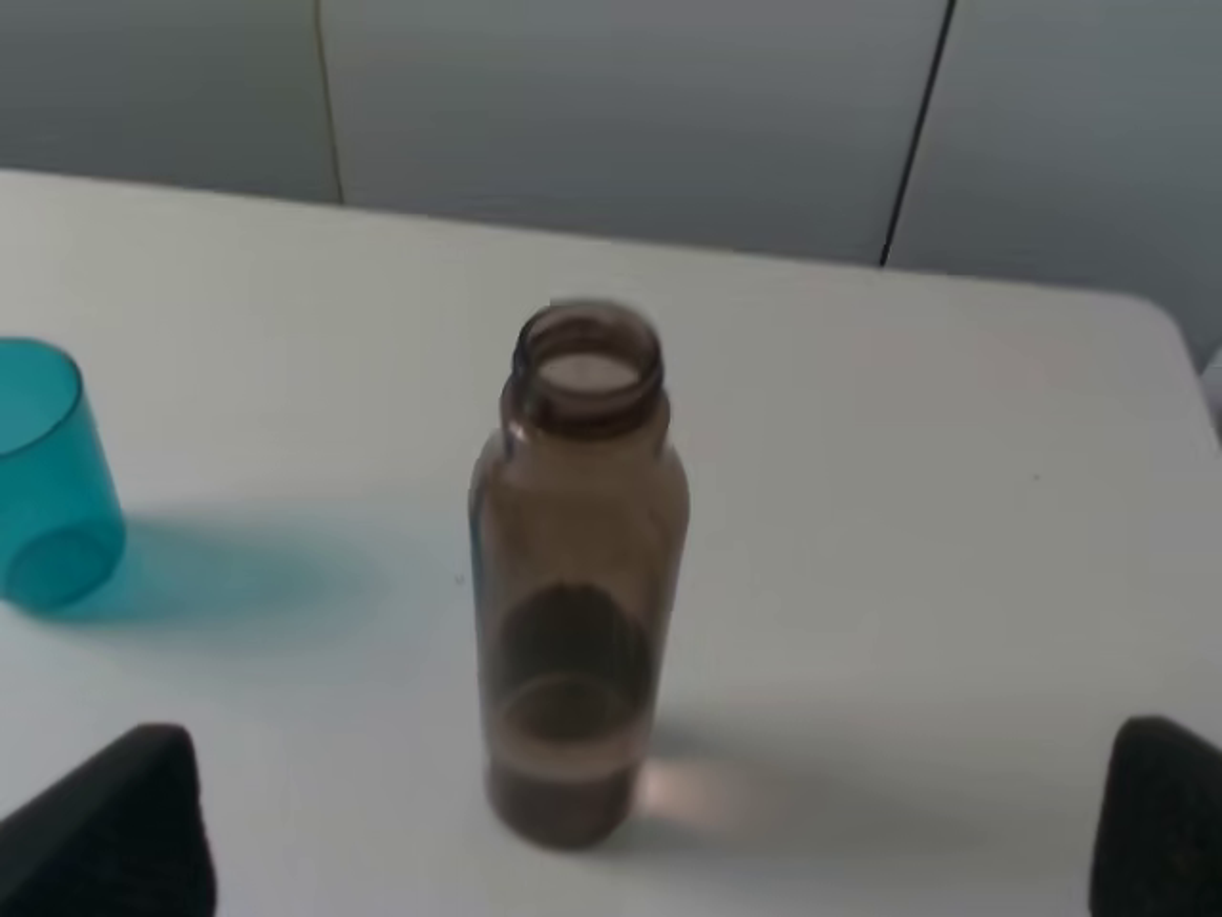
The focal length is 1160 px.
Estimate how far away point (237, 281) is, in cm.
63.0
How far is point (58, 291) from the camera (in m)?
0.614
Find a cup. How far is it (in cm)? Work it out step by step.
Position in the image: (62, 520)
Opposite edges: (63, 352), (63, 604)
Span in the image = 604 - 352 = 252 px
Physical span ~ 10.5 cm
Depth = focal length * physical span / span in the image = 1160 * 10.5 / 252 = 48.3 cm
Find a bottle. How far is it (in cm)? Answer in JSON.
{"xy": [579, 486], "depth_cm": 30.9}
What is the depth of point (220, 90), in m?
0.780
